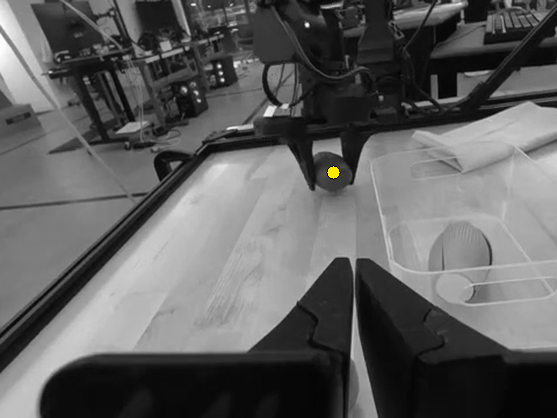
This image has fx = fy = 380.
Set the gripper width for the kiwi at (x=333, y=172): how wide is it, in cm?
Approximately 4.9 cm.
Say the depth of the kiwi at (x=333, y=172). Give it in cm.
Approximately 48.7 cm.
